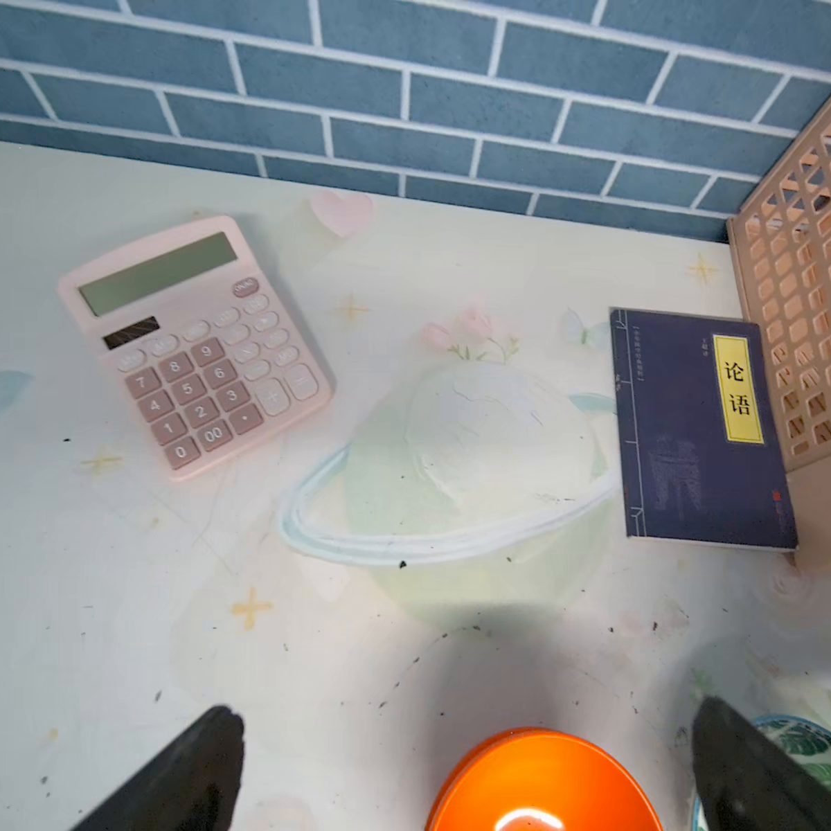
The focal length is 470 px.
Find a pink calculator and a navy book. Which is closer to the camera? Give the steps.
Pink calculator: pixel (199, 344), depth ~ 31.0 cm
Navy book: pixel (698, 440), depth ~ 36.8 cm
Compare the depths: 31.0 < 36.8
Answer: pink calculator
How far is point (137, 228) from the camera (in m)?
0.358
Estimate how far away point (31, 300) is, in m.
0.327
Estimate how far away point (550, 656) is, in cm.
30.6
